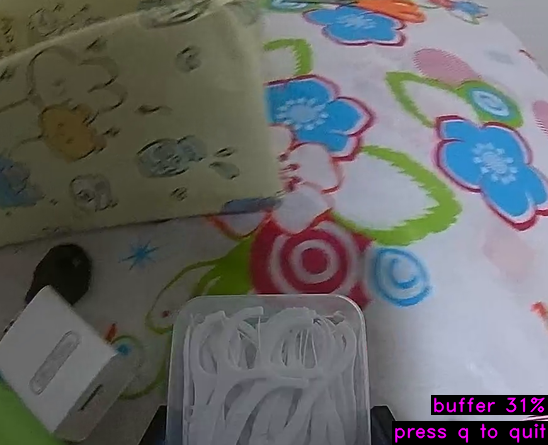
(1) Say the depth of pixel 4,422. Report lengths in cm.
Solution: 11.3 centimetres
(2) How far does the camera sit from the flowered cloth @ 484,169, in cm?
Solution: 19.3 centimetres
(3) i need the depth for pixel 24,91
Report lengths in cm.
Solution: 9.9 centimetres
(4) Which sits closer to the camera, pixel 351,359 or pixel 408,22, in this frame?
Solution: pixel 351,359
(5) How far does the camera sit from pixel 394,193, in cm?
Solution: 18.1 centimetres
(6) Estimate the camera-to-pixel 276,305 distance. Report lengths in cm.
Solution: 11.8 centimetres
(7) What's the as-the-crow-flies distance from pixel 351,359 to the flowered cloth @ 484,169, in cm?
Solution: 14.6 centimetres
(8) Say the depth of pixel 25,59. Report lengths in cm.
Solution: 9.2 centimetres
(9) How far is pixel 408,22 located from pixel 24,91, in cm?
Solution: 30.8 centimetres
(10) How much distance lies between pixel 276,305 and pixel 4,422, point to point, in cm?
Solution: 12.2 centimetres
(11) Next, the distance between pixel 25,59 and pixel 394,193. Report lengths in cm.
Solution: 16.2 centimetres
